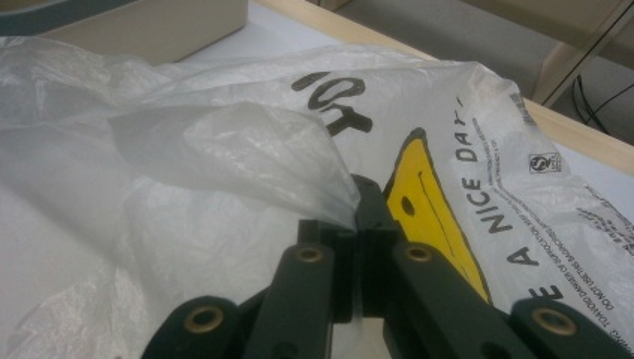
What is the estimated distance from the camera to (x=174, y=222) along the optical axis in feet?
0.704

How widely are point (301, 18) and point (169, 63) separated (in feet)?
0.629

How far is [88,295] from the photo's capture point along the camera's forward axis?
0.630 feet

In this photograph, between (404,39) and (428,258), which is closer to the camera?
(428,258)

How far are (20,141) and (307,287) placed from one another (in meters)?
0.297

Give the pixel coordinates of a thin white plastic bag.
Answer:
[186,150]

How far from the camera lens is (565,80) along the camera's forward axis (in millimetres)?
1338

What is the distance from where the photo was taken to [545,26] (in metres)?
1.281

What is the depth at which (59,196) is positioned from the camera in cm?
22.6

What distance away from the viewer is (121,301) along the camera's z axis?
0.193 metres

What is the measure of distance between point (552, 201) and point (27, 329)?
0.344 metres

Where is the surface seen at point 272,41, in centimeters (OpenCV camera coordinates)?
(-5.0, -16.3, 37.8)

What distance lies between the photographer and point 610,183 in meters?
0.291

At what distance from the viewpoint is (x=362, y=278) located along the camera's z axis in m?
0.083

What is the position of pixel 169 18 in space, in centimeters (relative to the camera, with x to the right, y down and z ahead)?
(-12.9, -14.3, 28.5)

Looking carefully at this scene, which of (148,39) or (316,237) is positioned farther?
(148,39)

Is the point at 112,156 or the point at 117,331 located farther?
the point at 112,156

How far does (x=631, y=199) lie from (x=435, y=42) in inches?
68.65
